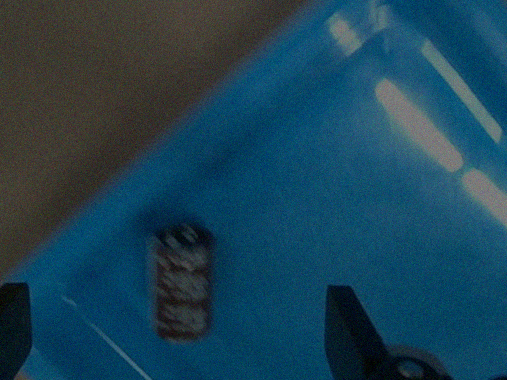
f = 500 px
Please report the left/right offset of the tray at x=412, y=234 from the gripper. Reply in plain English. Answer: Close to 0.104 meters right.
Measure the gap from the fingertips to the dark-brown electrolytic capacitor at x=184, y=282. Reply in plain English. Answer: Approximately 0.045 meters.
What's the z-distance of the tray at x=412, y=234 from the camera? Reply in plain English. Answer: Roughly 0.233 meters from the viewpoint.
